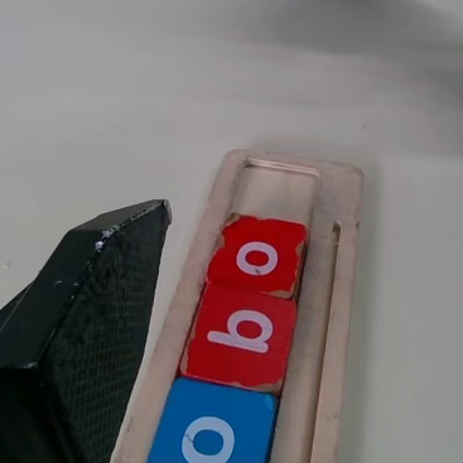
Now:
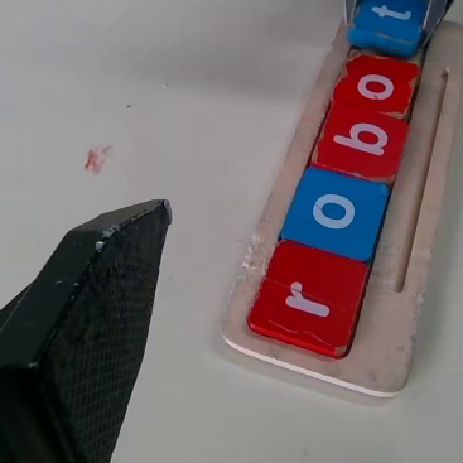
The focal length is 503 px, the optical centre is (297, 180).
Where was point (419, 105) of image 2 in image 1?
[309, 273]
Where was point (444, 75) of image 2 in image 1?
[336, 229]
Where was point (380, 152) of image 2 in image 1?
[264, 347]
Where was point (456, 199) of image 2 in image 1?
[358, 393]
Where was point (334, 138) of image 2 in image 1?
[209, 335]
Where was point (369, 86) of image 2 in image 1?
[249, 258]
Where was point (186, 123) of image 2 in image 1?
hidden
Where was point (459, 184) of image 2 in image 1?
[361, 371]
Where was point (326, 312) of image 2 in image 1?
out of view
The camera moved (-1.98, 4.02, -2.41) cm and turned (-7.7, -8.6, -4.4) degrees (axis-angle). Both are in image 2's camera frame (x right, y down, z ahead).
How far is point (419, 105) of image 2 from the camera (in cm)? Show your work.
In image 1: (309, 273)
Lens distortion: small
Without the rotation = (309, 273) rotated by (7.7, 8.6, 4.4) degrees = (380, 209)
Parallax in y = 209 − 105 = 104 px
Pixels from centre = 209 − 180 = 29 px
Depth = (focal length × move down − pixels from centre × move ahead) ÷ parallax = (503 × 4.02 − 29 × (-2.41)) ÷ 104 = (2022.06 − (-69.89)) ÷ 104 = 2091.95 ÷ 104 = 20.1 cm
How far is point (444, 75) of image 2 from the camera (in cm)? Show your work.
In image 1: (336, 229)
Lens distortion: small
Without the rotation = (336, 229) rotated by (7.7, 8.6, 4.4) degrees = (412, 167)
Parallax in y = 167 − 75 = 92 px
Pixels from centre = 167 − 180 = -13 px
Depth = (focal length × move down − pixels from centre × move ahead) ÷ parallax = (503 × 4.02 − (-13) × (-2.41)) ÷ 92 = (2022.06 − 31.33) ÷ 92 = 1990.73 ÷ 92 = 21.6 cm
